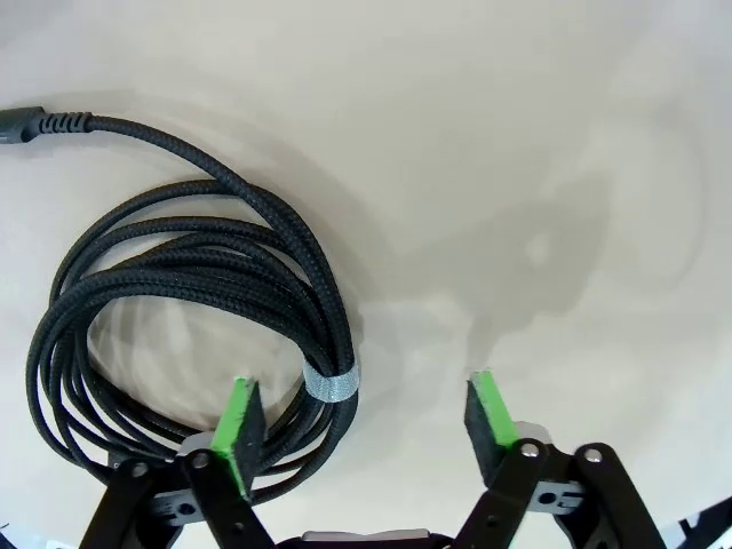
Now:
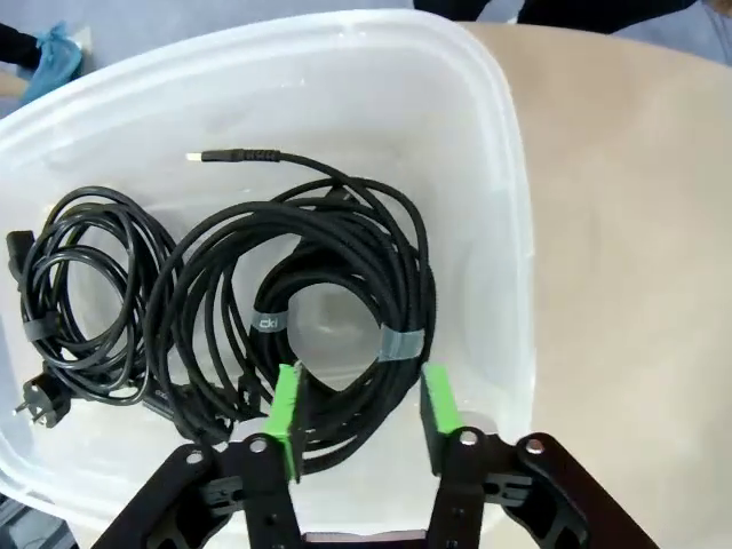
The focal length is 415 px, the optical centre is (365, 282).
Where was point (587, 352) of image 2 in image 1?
[57, 44]
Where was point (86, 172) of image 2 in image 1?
out of view
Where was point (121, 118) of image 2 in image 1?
out of view
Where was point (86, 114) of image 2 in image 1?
out of view
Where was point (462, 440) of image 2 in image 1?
on the gripper
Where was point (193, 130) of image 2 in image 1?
out of view
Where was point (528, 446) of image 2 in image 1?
on the gripper
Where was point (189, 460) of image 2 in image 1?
on the gripper
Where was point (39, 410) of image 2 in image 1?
out of view
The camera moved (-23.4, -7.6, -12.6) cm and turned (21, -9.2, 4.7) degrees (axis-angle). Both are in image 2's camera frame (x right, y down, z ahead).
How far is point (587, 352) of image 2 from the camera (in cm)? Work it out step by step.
Match in image 1: (57, 44)
Lens distortion: too large to triangulate
Depth ≈ 24.9 cm
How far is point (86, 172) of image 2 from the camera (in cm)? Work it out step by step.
Match in image 1: out of view, so can't triangulate
Depth ≈ 21.8 cm
